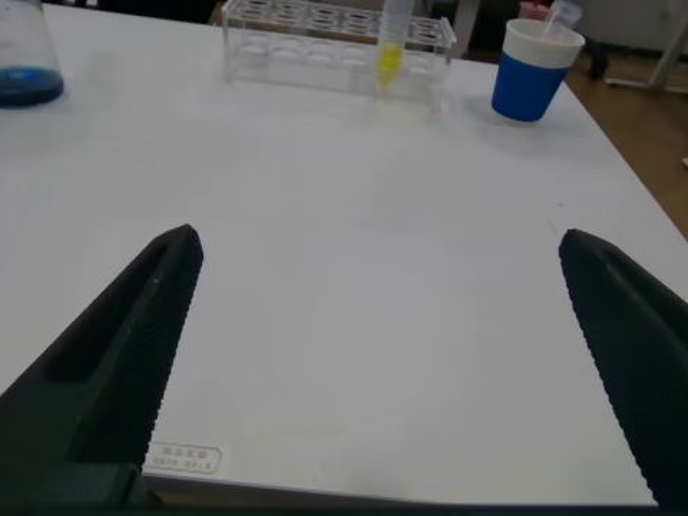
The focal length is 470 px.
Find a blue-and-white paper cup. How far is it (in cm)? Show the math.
Pixel: (536, 62)
Edge pixels: (499, 64), (562, 78)
Size in pixels = √((562 − 499)² + (78 − 64)²) = 65 px
Real size ≈ 6.4 cm
Distance = focal length × real size ÷ size in pixels = 470 × 6.4 ÷ 65 = 46.3 cm
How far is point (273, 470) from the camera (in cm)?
21.8
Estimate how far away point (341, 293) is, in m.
0.304
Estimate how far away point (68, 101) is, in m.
0.438
